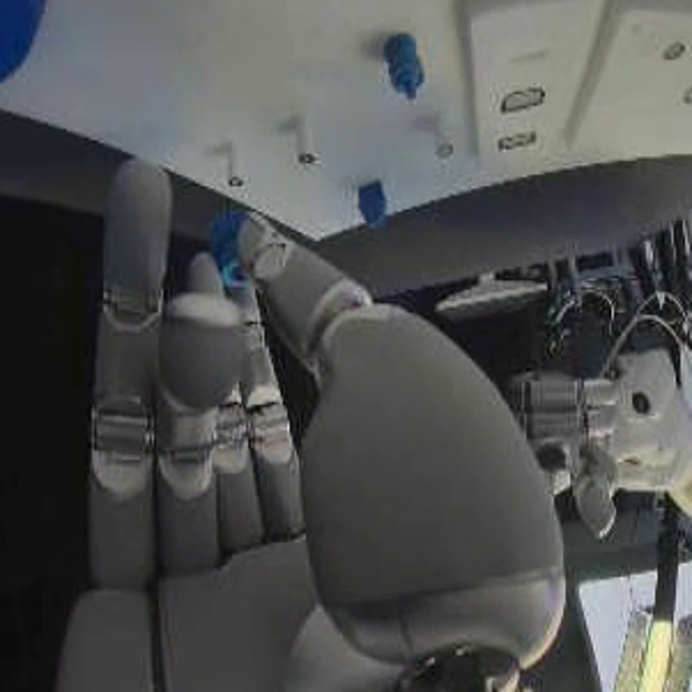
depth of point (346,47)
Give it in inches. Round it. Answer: 4
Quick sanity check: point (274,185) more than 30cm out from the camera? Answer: no
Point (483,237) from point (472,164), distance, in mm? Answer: 184
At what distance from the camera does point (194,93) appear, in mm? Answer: 106
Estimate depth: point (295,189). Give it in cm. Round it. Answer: 20
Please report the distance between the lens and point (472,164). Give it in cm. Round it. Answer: 20
